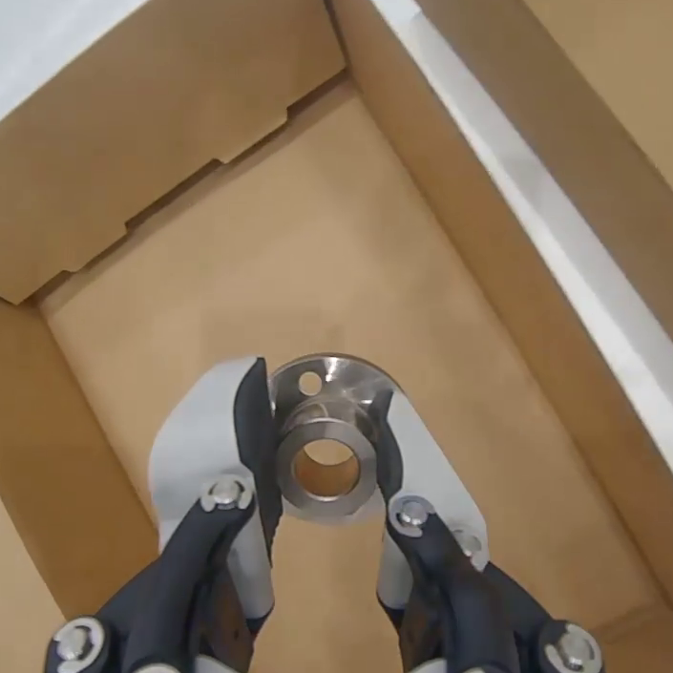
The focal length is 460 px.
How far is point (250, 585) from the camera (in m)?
0.092
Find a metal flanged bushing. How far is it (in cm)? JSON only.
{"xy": [325, 398], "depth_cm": 13.0}
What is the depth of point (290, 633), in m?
0.228
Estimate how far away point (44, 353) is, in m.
0.226
